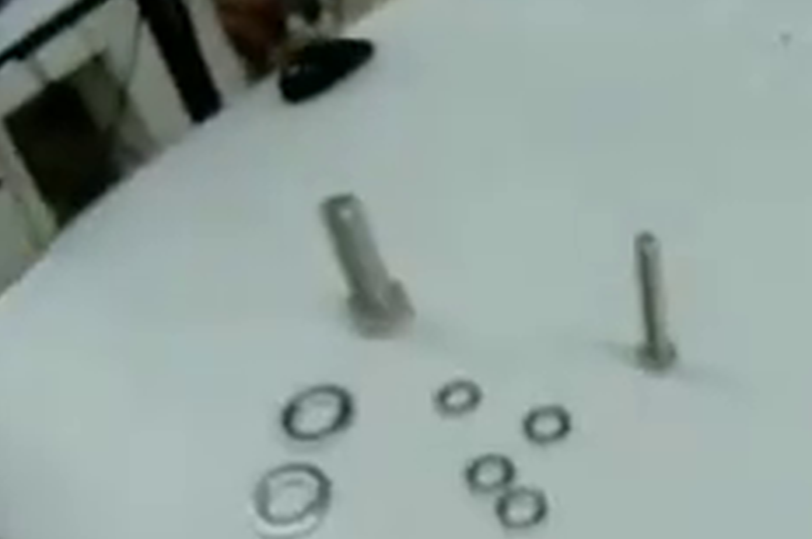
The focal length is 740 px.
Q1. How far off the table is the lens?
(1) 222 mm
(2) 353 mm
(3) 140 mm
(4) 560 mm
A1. 1

